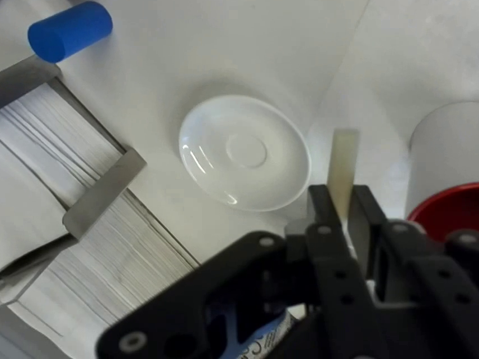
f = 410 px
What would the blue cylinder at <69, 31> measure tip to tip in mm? Roughly 66 millimeters.
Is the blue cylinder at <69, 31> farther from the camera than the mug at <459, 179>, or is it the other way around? The blue cylinder.
